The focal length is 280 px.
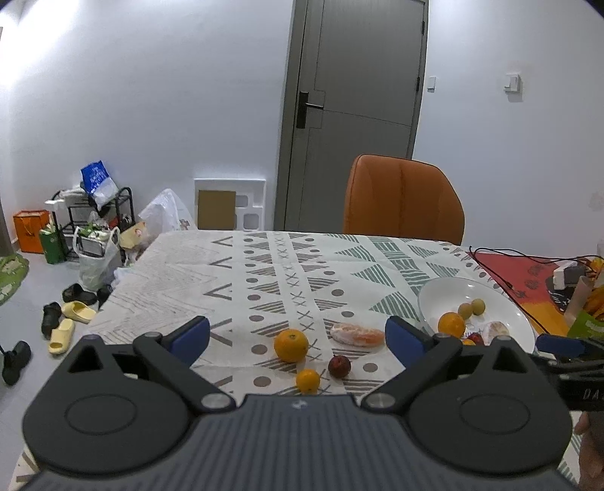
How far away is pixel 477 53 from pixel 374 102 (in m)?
0.768

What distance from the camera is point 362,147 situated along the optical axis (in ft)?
5.605

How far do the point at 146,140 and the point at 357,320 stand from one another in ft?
5.787

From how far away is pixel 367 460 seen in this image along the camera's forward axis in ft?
0.133

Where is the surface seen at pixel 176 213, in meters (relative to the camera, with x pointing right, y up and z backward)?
(-0.730, 0.229, -1.547)

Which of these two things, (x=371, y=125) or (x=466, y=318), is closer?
(x=466, y=318)

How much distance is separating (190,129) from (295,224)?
0.939m

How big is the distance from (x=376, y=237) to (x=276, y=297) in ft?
1.085

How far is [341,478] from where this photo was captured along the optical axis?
0.037 metres

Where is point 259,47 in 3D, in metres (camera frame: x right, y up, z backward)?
(-0.237, 1.228, -1.347)

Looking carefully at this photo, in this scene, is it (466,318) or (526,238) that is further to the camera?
(526,238)

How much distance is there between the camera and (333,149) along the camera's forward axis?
169.8 cm

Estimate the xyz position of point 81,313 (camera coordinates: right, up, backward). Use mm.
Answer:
(-1205, -338, -1179)

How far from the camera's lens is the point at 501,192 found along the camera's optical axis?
983 millimetres

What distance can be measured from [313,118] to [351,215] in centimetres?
108.9

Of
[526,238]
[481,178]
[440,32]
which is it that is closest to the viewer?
[526,238]

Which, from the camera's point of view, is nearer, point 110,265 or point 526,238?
point 526,238

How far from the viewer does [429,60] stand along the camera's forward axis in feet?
4.545

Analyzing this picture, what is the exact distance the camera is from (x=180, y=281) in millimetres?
414

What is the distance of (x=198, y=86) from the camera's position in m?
1.418

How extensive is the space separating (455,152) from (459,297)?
1.224 meters

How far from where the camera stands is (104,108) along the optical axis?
135.1cm

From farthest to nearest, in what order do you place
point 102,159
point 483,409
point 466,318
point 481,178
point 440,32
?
point 102,159 > point 440,32 > point 481,178 > point 466,318 > point 483,409
